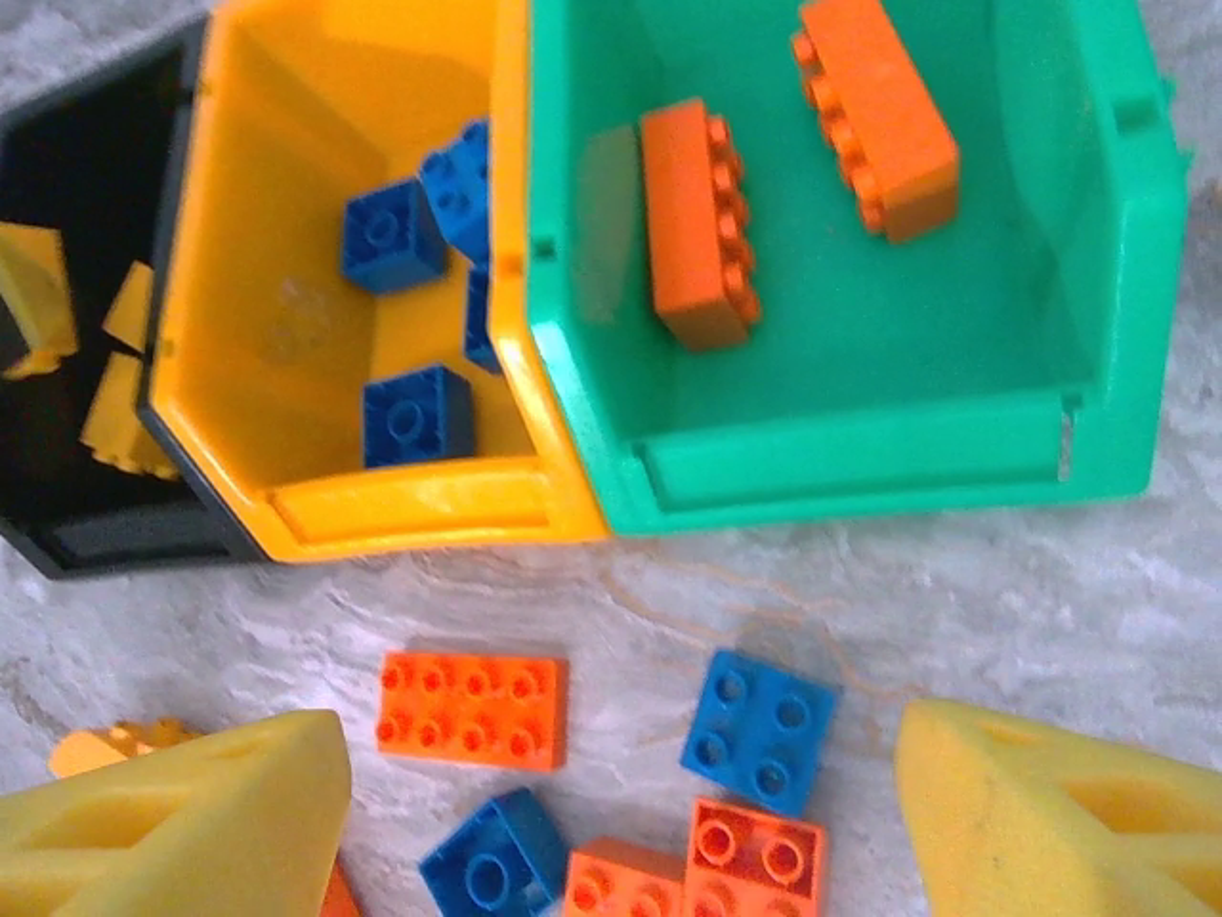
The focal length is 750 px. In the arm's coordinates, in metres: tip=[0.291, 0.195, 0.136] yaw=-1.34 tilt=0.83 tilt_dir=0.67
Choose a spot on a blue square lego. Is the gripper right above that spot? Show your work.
Blue square lego: at (760, 721)
Where the gripper would land: (794, 711)
Offset right in the picture ≈ -0.010 m
Offset up in the picture ≈ -0.002 m
Picture right, in the arm's axes = (cos(yaw), sin(yaw)) = (cos(-1.34), sin(-1.34)) = (0.229, -0.973)
Picture up, in the arm's axes = (-sin(yaw), cos(yaw)) = (0.973, 0.229)
Move = offset right * picture right + offset up * picture up = -0.010 * (0.229, -0.973) + (-0.002) * (0.973, 0.229) = (-0.004, 0.009) m
Target = tip + move = (0.291, 0.195) + (-0.004, 0.009) = (0.287, 0.204) m
Distance to move = sqrt((-0.004)^2 + 0.009^2) = 0.010 m
Lined up (within 0.02 m)? 0.010 < 0.02, so yes
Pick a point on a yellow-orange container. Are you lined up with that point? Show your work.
Yellow-orange container: at (329, 96)
Where the gripper would land: (794, 711)
Offset right in the picture ≈ -0.142 m
Offset up in the picture ≈ 0.213 m
Picture right, in the arm's axes = (cos(yaw), sin(yaw)) = (cos(-1.34), sin(-1.34)) = (0.229, -0.973)
Picture up, in the arm's axes = (-sin(yaw), cos(yaw)) = (0.973, 0.229)
Move = offset right * picture right + offset up * picture up = -0.142 * (0.229, -0.973) + 0.213 * (0.973, 0.229) = (0.175, 0.187) m
Target = tip + move = (0.291, 0.195) + (0.175, 0.187) = (0.466, 0.382) m
Distance to move = sqrt(0.175^2 + 0.187^2) = 0.256 m
Lined up (within 0.02 m)? 0.256 >= 0.02, so no
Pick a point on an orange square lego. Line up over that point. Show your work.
Orange square lego: at (493, 711)
Where the gripper would land: (794, 711)
Offset right in the picture ≈ -0.092 m
Offset up in the picture ≈ 0.000 m
Picture right, in the arm's axes = (cos(yaw), sin(yaw)) = (cos(-1.34), sin(-1.34)) = (0.229, -0.973)
Picture up, in the arm's axes = (-sin(yaw), cos(yaw)) = (0.973, 0.229)
Move = offset right * picture right + offset up * picture up = -0.092 * (0.229, -0.973) + 0.000 * (0.973, 0.229) = (-0.021, 0.090) m
Target = tip + move = (0.291, 0.195) + (-0.021, 0.090) = (0.270, 0.285) m
Distance to move = sqrt((-0.021)^2 + 0.090^2) = 0.092 m
Lined up before the move (within 0.02 m)? 0.092 >= 0.02, so no
